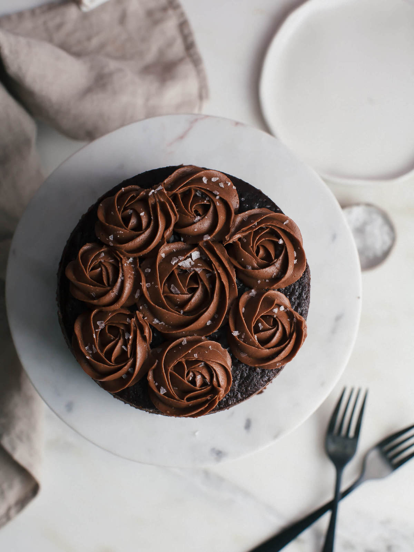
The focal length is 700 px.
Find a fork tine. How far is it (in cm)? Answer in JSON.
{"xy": [335, 413], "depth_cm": 54.0}
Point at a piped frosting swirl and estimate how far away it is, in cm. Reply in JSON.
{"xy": [189, 377], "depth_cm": 41.3}
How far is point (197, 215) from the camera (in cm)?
42.2
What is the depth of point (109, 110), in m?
0.53
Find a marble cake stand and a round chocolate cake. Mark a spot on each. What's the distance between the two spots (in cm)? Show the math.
Marble cake stand: at (227, 159), depth ≈ 47.4 cm
Round chocolate cake: at (183, 291), depth ≈ 41.6 cm
Gap across the image ≈ 9.3 cm
Depth gap = 47.4 - 41.6 = 5.8 cm
Total distance = sqrt(gap across the image^2 + depth gap^2) = sqrt(9.3^2 + 5.8^2) = 11.0 cm
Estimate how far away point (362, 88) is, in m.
0.57
